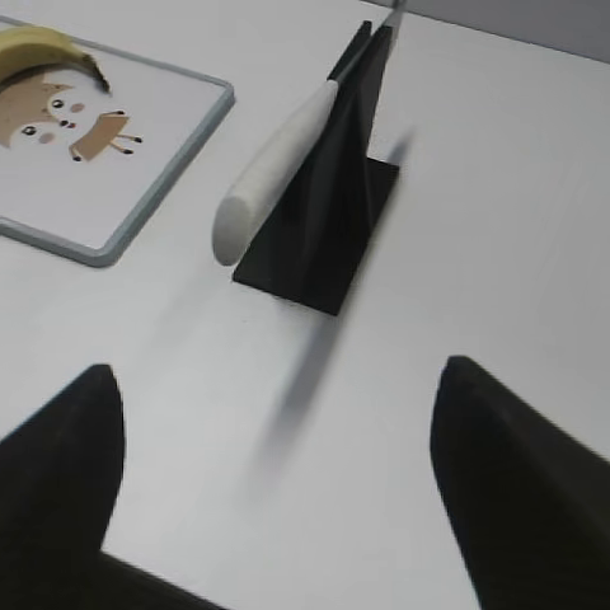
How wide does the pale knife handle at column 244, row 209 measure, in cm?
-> 2.0 cm.
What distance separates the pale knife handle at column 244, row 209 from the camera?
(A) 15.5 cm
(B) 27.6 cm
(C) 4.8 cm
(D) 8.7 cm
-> (B)
